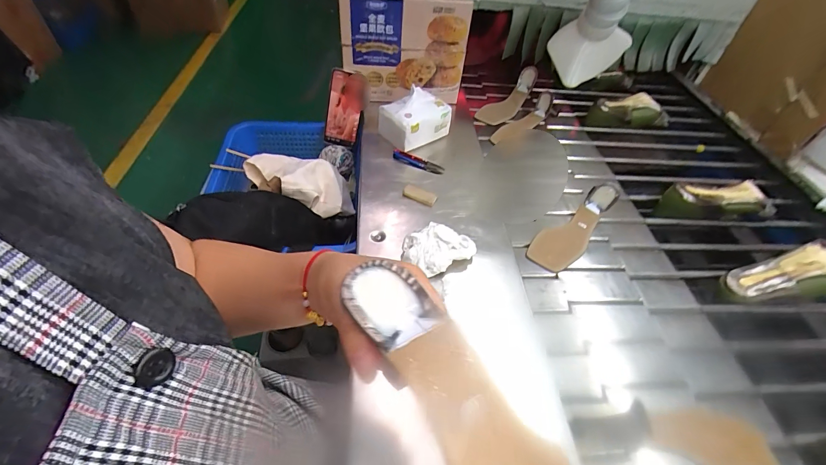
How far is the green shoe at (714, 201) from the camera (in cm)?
73.0
